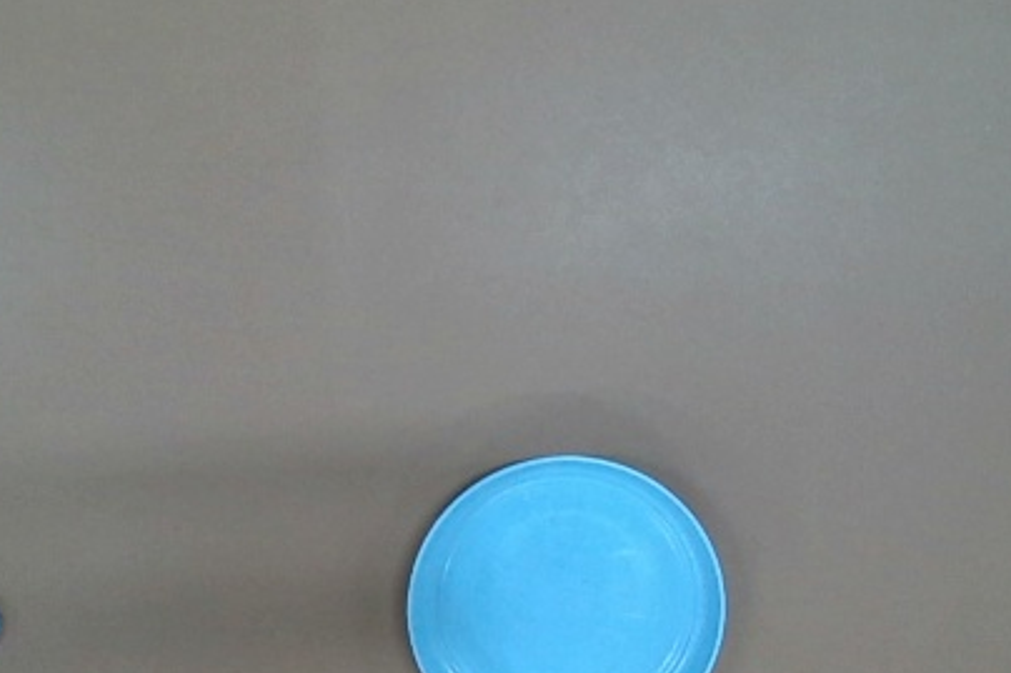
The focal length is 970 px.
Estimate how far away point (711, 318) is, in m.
0.592
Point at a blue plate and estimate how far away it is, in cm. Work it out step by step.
Location: (569, 601)
Edges: (409, 607), (724, 607)
Size in the image = 724 - 409 = 315 px
Physical size: about 19.7 cm
Distance from the camera = focal length * physical size / size in the image = 970 * 19.7 / 315 = 60.7 cm
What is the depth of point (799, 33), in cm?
56.2
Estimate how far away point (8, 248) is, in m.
0.594
